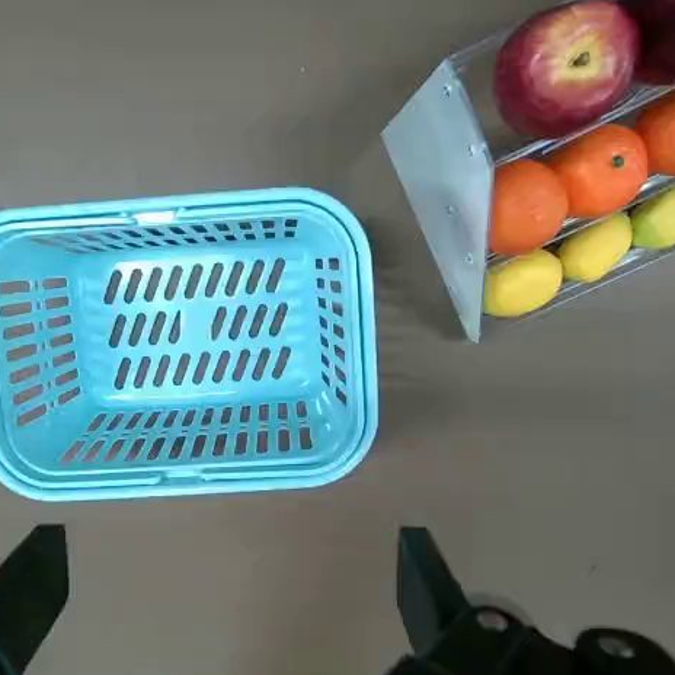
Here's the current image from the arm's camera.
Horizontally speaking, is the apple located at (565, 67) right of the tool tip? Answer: Yes
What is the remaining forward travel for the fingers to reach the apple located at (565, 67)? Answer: Roughly 7.8 in
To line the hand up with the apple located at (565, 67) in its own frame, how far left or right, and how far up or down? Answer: Right: 7.0 in and up: 7.6 in
